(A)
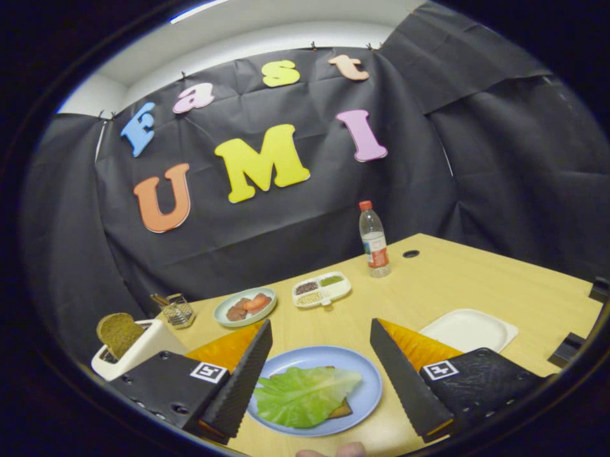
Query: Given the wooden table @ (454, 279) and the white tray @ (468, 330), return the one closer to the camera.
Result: The white tray.
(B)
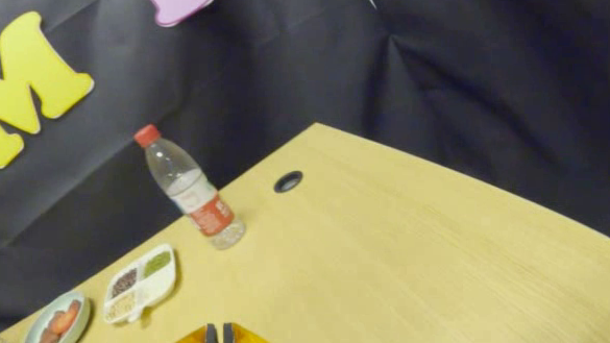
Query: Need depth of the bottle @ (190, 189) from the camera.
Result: 442 mm.
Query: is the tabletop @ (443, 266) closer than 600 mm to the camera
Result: Yes.
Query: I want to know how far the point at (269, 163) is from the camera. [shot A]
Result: 812 mm.
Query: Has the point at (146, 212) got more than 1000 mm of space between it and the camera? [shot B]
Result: No.
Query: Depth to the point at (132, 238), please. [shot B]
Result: 757 mm.
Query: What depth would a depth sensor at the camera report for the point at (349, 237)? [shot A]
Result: 878 mm.
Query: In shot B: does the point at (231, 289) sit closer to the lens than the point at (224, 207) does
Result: Yes.
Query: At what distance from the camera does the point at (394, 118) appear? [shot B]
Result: 956 mm.
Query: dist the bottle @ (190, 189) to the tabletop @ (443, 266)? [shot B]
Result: 339 mm.
